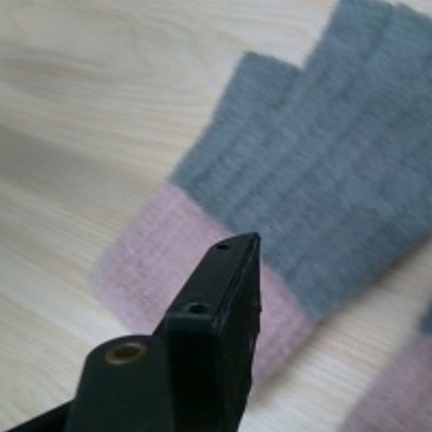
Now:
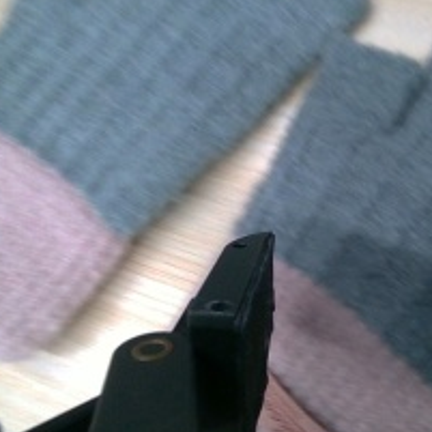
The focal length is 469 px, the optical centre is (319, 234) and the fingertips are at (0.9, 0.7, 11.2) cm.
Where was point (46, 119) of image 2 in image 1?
[249, 209]
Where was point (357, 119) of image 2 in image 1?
out of view
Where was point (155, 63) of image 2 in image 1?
[347, 166]
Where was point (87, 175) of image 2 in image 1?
[284, 262]
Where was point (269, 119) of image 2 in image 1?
out of view
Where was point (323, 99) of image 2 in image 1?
out of view
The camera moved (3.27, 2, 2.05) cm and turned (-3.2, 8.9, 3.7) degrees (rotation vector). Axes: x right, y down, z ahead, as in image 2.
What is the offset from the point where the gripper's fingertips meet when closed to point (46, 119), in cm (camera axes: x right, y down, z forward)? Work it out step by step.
Match in image 1: (249, 209)
Lens distortion: small
With the camera's turn undone = (249, 209) rotated by (3.2, -8.9, -3.7) degrees = (169, 188)
Disparity in x = 169 - 46 = 123 px
Pixels from centre = 169 - 319 = -150 px
Depth = (focal length * move right - pixels from centre * move ahead) / disparity = (469 * 3.27 - (-150) * 2.05) / 123 = (1533.63 - (-307.5)) / 123 = 1841.13 / 123 = 15.0 cm
Right of the camera = (x - centre x) * depth / focal length = (46 - 319) * 15.0 / 469 = -8.7 cm
Down from the camera = (y - centre y) * depth / focal length = (119 - 234) * 15.0 / 469 = -3.7 cm
From the fingertips = (right, down, depth) - fingertips = (-8.7, -3.7, 15.0) - (0.9, 0.7, 11.2) = (-9.6, -4.4, 3.8) cm
Is that point where the fingertips would close? no
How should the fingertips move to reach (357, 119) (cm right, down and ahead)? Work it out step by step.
Match in image 1: out of view, so can't triangulate
Depth: about 12.5 cm
Right of the camera = (x - centre x) * depth / focal length = (357 - 319) * 12.5 / 469 = 1.0 cm
Down from the camera = (y - centre y) * depth / focal length = (119 - 234) * 12.5 / 469 = -3.1 cm
From the fingertips = (right, down, depth) - fingertips = (1.0, -3.1, 12.5) - (0.9, 0.7, 11.2) = (0.1, -3.8, 1.3) cm
Is that point where the fingertips would close? no
